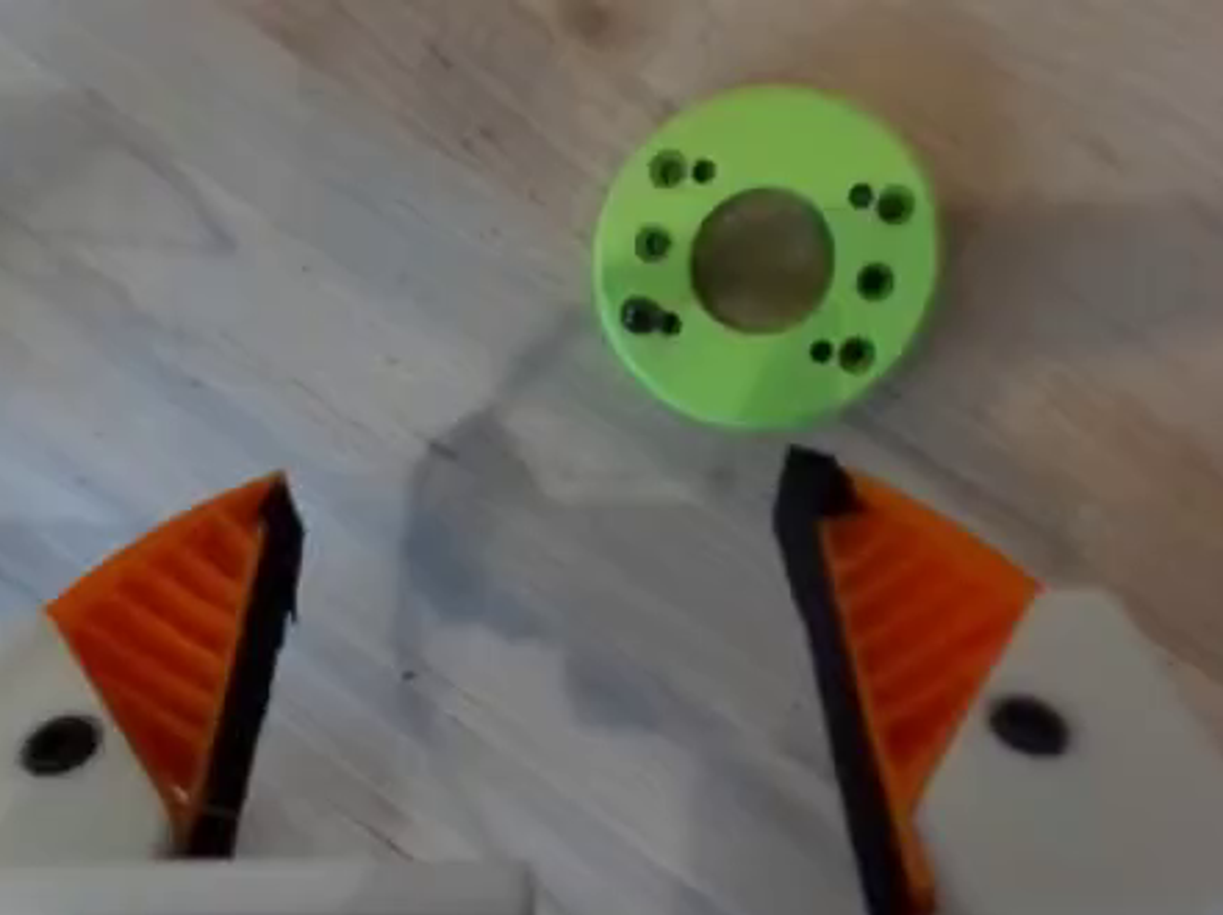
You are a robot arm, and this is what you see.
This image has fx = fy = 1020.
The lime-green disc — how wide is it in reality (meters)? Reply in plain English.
It's about 0.092 m across.
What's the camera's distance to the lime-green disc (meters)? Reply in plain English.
Approximately 0.288 m.
